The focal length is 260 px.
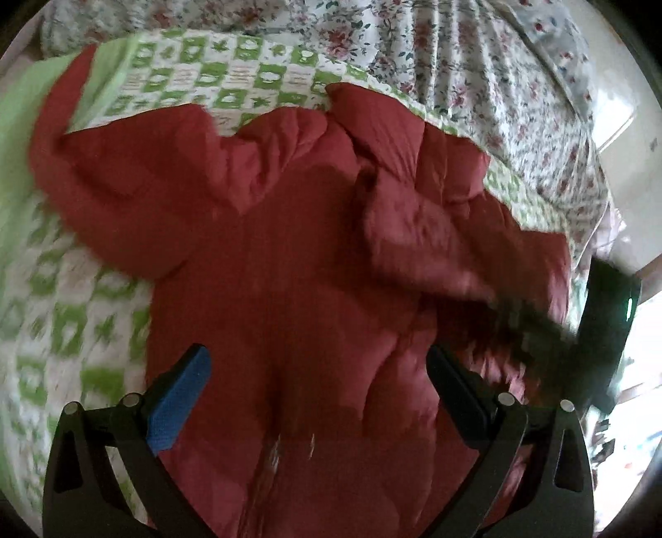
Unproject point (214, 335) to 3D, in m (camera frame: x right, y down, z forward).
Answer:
(-0.067, 0.041, 0.151)

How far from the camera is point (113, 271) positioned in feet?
0.522

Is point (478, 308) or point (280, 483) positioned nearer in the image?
point (280, 483)

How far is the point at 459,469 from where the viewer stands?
16.9 centimetres

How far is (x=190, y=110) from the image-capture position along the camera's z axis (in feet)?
0.586

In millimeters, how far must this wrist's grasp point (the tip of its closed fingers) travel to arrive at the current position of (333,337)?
45

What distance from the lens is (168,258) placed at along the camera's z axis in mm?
156

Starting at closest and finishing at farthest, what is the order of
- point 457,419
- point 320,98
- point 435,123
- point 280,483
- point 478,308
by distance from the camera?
point 457,419 → point 280,483 → point 478,308 → point 320,98 → point 435,123

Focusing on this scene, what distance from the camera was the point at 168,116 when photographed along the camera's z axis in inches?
6.73

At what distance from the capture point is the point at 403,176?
0.933 ft

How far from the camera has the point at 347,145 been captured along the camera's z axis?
25.6cm

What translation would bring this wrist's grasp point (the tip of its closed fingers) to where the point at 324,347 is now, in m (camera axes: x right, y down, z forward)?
(0.004, 0.017, 0.037)

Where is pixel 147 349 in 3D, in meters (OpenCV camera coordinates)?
(-0.127, 0.058, 0.152)

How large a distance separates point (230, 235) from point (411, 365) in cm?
17.6

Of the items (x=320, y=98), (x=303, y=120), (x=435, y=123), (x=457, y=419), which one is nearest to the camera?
(x=457, y=419)

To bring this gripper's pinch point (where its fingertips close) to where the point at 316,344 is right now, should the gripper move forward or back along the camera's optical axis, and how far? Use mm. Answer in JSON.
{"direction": "forward", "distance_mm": 36}

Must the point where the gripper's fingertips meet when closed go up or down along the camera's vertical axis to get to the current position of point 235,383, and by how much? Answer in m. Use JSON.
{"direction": "down", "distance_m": 0.036}

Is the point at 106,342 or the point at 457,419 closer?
the point at 457,419

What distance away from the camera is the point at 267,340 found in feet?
0.522

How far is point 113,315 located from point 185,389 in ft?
0.426

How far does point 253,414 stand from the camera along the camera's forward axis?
14.1 centimetres

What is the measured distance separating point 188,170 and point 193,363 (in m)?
0.144

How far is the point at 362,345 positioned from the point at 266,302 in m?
0.075

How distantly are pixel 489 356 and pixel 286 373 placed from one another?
0.682 ft

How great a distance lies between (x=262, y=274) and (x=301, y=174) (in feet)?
0.319

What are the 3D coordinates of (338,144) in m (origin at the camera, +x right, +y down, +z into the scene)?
(0.020, -0.134, 0.247)
